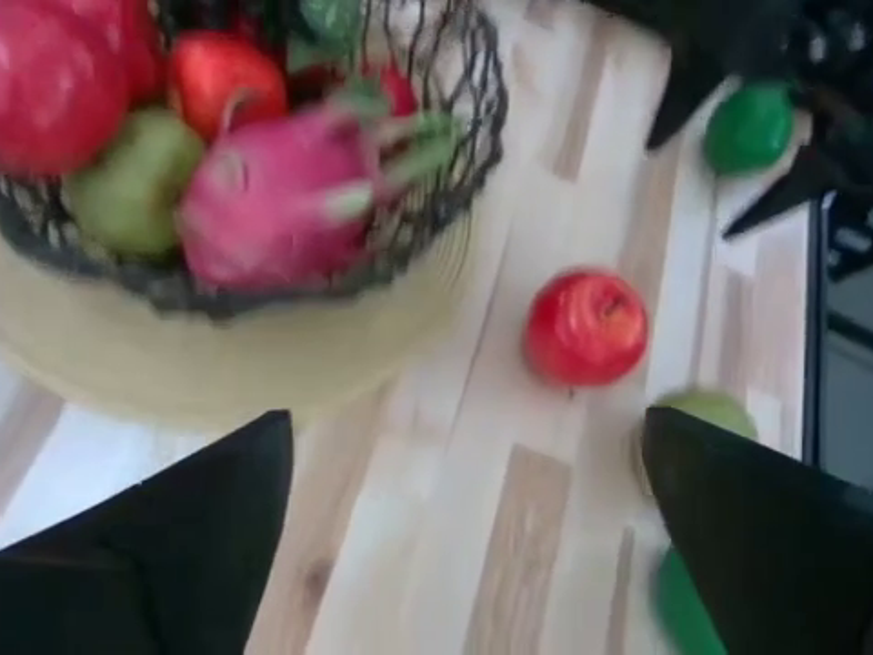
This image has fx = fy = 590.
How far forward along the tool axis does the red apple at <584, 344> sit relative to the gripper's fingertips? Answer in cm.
25 centimetres.
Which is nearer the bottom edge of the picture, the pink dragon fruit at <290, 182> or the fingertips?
The fingertips.
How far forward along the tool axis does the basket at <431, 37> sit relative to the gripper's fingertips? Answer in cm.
36 centimetres.
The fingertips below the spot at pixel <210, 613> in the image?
No.
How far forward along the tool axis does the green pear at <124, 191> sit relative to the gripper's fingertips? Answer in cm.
21 centimetres.
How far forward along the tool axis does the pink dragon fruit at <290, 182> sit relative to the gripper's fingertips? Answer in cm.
20 centimetres.
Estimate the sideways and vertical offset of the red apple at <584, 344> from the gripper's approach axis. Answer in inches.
4 inches to the right and 3 inches down.
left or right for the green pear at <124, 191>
Left.
